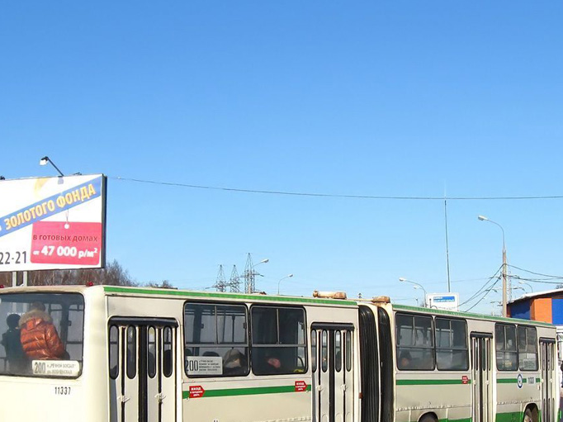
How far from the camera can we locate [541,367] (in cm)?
1959

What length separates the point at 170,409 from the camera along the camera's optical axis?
10.1 meters

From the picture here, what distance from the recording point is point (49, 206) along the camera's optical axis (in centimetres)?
2696

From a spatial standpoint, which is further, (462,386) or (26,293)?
(462,386)

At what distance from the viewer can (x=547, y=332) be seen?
20251mm

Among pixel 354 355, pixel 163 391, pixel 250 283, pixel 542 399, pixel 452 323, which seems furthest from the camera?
pixel 250 283

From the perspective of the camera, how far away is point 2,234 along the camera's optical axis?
2726 cm

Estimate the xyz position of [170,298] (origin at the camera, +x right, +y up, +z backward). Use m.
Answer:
(-1.38, -1.09, -10.41)

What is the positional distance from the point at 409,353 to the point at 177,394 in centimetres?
567

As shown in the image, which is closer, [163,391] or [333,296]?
[163,391]

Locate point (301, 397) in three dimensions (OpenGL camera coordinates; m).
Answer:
(0.30, -2.73, -12.22)

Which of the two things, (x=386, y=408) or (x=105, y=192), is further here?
(x=105, y=192)

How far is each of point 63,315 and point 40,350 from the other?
0.54 metres

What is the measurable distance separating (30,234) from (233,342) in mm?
17453

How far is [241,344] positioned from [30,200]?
57.7ft

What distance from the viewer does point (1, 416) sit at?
10039mm

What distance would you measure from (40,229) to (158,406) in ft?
59.5

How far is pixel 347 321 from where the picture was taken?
13.3m

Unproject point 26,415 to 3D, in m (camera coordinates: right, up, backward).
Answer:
(-3.00, -2.40, -9.78)

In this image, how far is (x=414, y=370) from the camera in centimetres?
1471

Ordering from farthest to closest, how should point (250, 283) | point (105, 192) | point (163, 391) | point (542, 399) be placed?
1. point (250, 283)
2. point (105, 192)
3. point (542, 399)
4. point (163, 391)

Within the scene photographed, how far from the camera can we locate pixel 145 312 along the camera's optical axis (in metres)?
10.1

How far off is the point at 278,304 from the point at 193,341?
182cm
